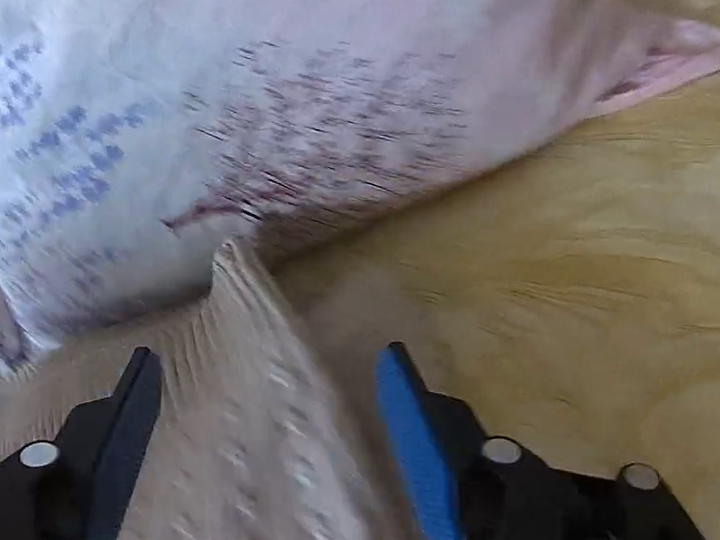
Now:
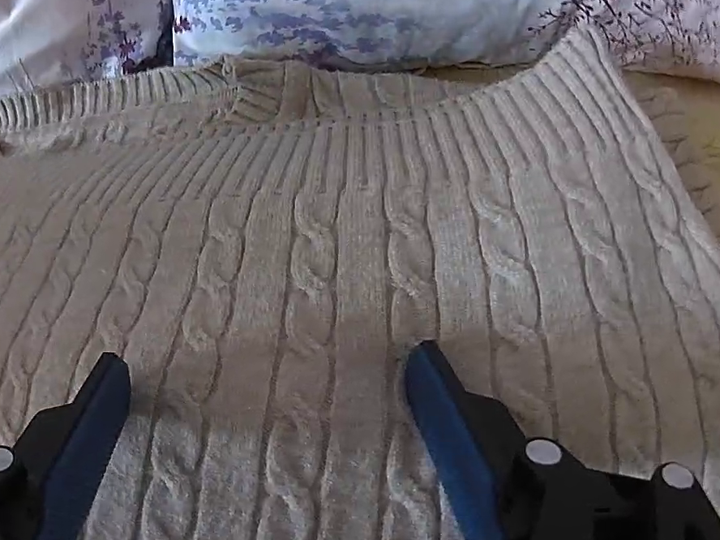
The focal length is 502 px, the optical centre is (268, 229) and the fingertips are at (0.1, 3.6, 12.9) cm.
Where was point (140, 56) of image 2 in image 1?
[13, 353]
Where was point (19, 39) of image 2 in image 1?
out of view
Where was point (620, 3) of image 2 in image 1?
[309, 196]
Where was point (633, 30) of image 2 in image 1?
[342, 205]
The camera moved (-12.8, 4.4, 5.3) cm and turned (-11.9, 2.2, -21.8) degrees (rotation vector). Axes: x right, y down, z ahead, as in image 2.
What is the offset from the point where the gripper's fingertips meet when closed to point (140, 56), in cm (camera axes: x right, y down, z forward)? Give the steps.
Match in image 1: (13, 353)
Lens distortion: too large to triangulate
Depth ≈ 25.5 cm
Right of the camera ≈ -7.0 cm
Down from the camera ≈ -9.4 cm
Offset = (right, down, depth) - fingertips = (-7.0, -9.4, 25.5) - (0.1, 3.6, 12.9) = (-7.1, -13.0, 12.6) cm
Between the fingers? no
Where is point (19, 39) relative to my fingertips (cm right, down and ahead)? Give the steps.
Match in image 1: out of view, so can't triangulate
Depth ≈ 23.8 cm
Right of the camera ≈ -13.8 cm
Down from the camera ≈ -10.5 cm
Offset = (right, down, depth) - fingertips = (-13.8, -10.5, 23.8) - (0.1, 3.6, 12.9) = (-13.9, -14.1, 10.9) cm
Between the fingers? no
